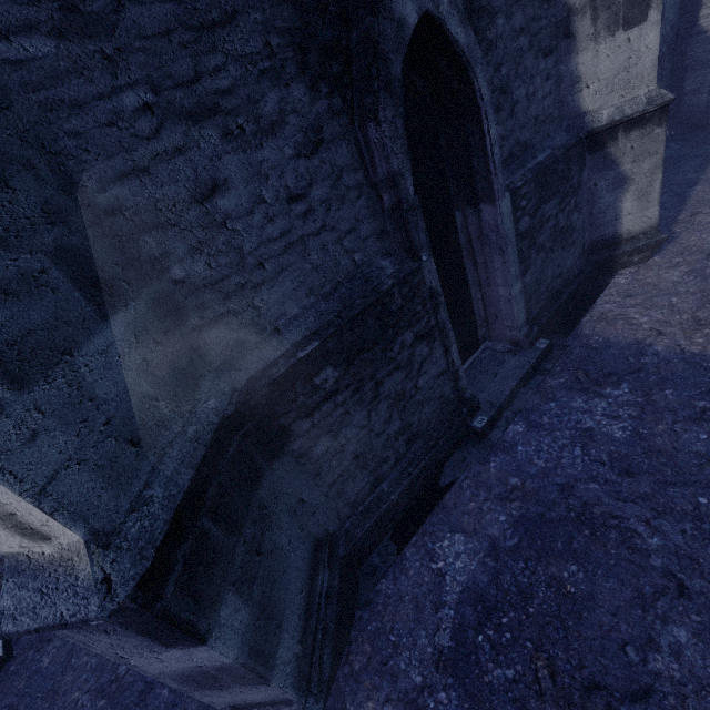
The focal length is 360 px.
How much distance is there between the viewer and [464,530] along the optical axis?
12.1ft

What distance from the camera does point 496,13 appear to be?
3836mm

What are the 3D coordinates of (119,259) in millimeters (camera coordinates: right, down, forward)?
(-1425, -580, 2146)

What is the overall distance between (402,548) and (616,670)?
184 centimetres

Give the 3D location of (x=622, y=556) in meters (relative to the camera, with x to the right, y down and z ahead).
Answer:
(2.29, 1.72, 3.03)

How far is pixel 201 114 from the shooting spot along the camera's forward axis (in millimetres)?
2287

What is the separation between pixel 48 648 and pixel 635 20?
35.7 ft

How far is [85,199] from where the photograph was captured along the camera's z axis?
202cm

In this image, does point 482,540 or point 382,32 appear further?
point 482,540

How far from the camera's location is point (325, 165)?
2922 millimetres

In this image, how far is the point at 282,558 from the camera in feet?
9.24

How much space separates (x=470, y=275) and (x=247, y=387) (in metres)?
3.67

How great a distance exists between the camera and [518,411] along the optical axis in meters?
4.59

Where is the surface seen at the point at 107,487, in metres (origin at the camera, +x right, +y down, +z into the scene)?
(-1.22, 0.65, 1.74)

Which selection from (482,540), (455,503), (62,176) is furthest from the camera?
(455,503)

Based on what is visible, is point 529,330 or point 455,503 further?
point 529,330

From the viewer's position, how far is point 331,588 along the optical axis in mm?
3262

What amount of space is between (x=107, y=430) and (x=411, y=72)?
13.7ft

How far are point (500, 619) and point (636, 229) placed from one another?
20.7 ft

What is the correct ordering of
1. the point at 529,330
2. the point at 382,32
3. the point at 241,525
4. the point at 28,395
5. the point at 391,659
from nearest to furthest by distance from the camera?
1. the point at 28,395
2. the point at 241,525
3. the point at 382,32
4. the point at 391,659
5. the point at 529,330

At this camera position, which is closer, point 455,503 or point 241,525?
point 241,525

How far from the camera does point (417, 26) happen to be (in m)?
3.15

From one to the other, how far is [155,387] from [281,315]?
112 centimetres
